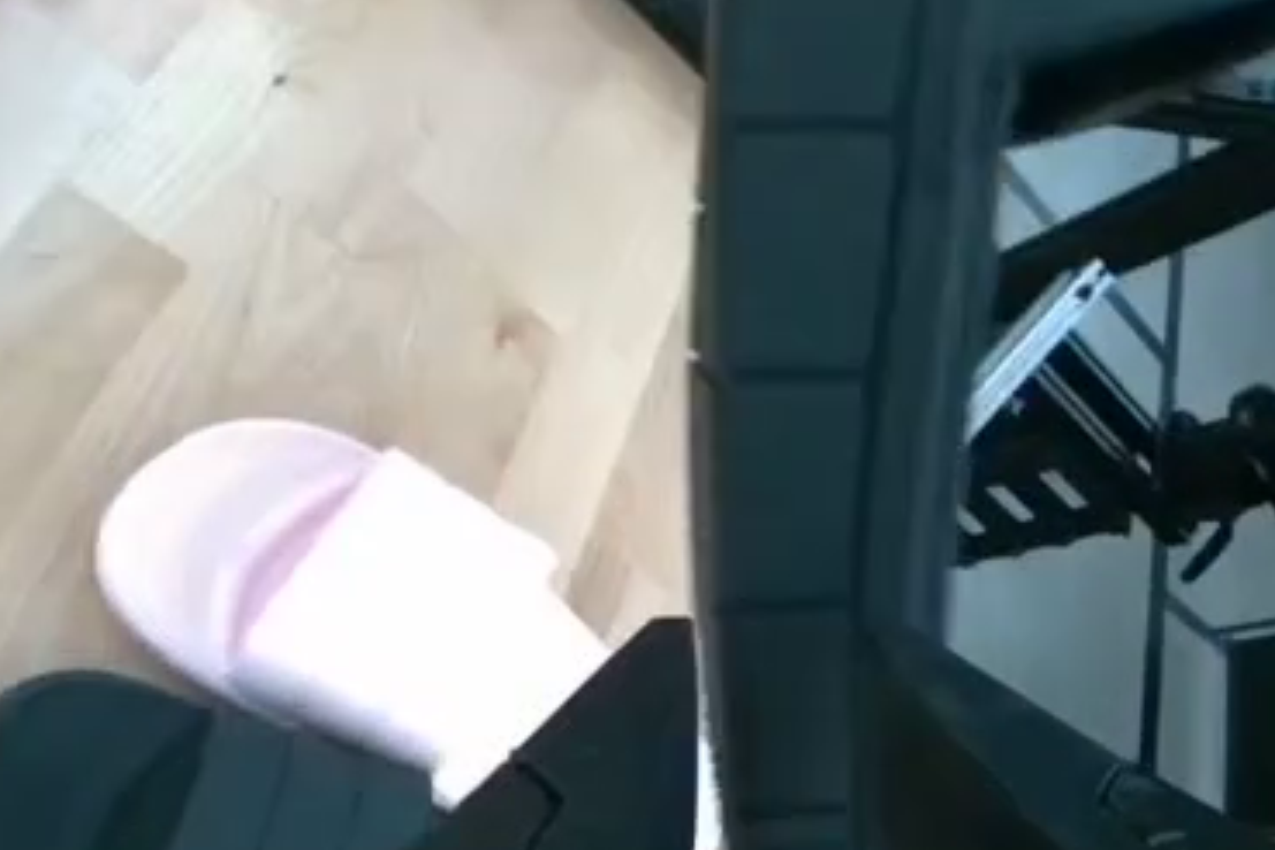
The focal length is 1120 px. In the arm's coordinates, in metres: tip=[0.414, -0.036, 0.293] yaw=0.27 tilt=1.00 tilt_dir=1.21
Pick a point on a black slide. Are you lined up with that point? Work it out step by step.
Black slide: pixel (122, 789)
Going straight down, the gripper lands at: (785, 681)
Gap right in the picture ≈ 0.018 m (as if seen from straight overhead; perspective puts the point's pixel left of the landing spot)
Gap up in the picture ≈ 0.017 m (as if seen from straight overhead; perspective puts the point's pixel below the landing spot)
Picture right, in the arm's axes = (cos(yaw), sin(yaw)) = (cos(0.27), sin(0.27)) = (0.964, 0.267)
Picture up, in the arm's axes = (-sin(yaw), cos(yaw)) = (-0.267, 0.964)
Move = gap right * picture right + gap up * picture up = 0.018 * (0.964, 0.267) + 0.017 * (-0.267, 0.964) = (0.013, 0.021) m
Target = tip + move = (0.414, -0.036) + (0.013, 0.021) = (0.427, -0.015) m
Distance to move = sqrt(0.013^2 + 0.021^2) = 0.025 m
Lined up (within 0.02 m)? 0.025 >= 0.02, so no
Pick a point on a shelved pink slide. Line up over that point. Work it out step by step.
Shelved pink slide: pixel (340, 592)
Going straight down, the gripper lands at: (785, 681)
Gap right in the picture ≈ 0.063 m (as if seen from straight overhead; perspective puts the point's pixel left of the landing spot)
Gap up in the picture ≈ 0.077 m
Picture right, in the arm's axes = (cos(yaw), sin(yaw)) = (cos(0.27), sin(0.27)) = (0.964, 0.267)
Picture up, in the arm's axes = (-sin(yaw), cos(yaw)) = (-0.267, 0.964)
Move = gap right * picture right + gap up * picture up = 0.063 * (0.964, 0.267) + 0.077 * (-0.267, 0.964) = (0.040, 0.091) m
Target = tip + move = (0.414, -0.036) + (0.040, 0.091) = (0.454, 0.055) m
Distance to move = sqrt(0.040^2 + 0.091^2) = 0.099 m
Lined up before the move (within 0.02 m)? 0.099 >= 0.02, so no
